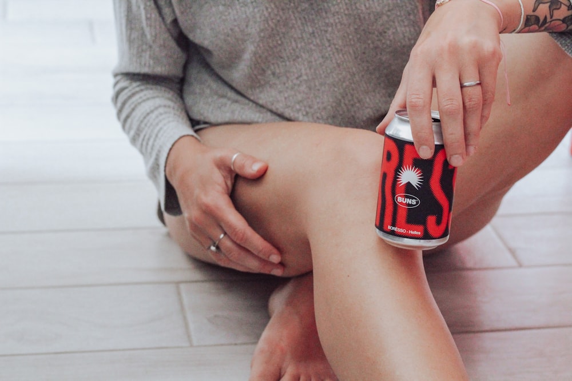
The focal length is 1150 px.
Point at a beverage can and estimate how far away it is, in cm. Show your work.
Location: (414, 189)
Edge pixels: (406, 110), (417, 248)
Size in pixels = √((417 − 406)² + (248 − 110)²) = 138 px
Actual size ≈ 11.6 cm
Distance = focal length × actual size / size in pixels = 1150 × 11.6 / 138 = 96.7 cm
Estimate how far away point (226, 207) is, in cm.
119.3
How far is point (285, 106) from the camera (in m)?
1.272
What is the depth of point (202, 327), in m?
1.300
